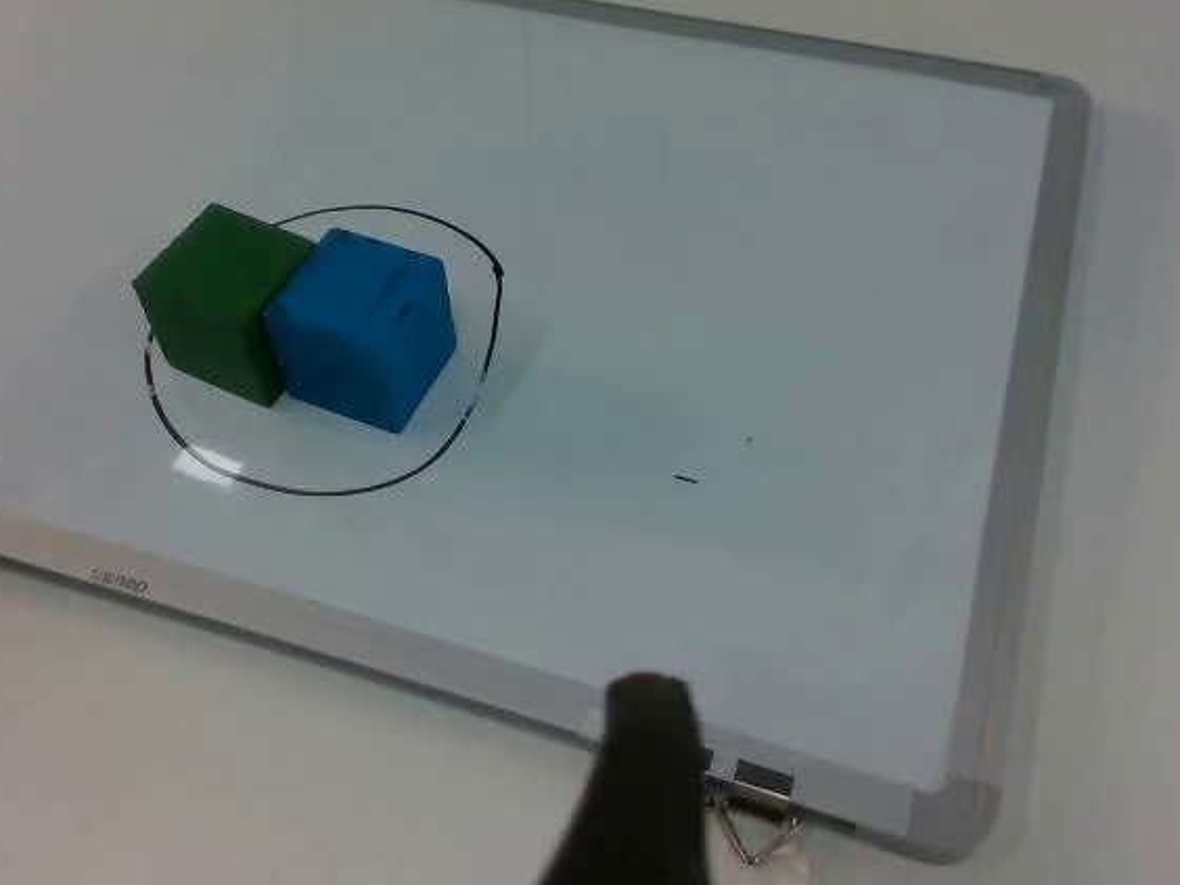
<question>Would you say the blue cube at pixel (358, 321) is wider than 150 millimeters?
(A) No
(B) Yes</question>
<answer>(A) No</answer>
<question>Using the wrist camera's axes, express the position of the green cube at pixel (206, 289) relative to the blue cube at pixel (358, 321) as left/right, up/down and forward/back distances.
(A) 59 millimeters right, 13 millimeters up and 15 millimeters forward
(B) 59 millimeters left, 13 millimeters up and 15 millimeters forward</question>
<answer>(B) 59 millimeters left, 13 millimeters up and 15 millimeters forward</answer>
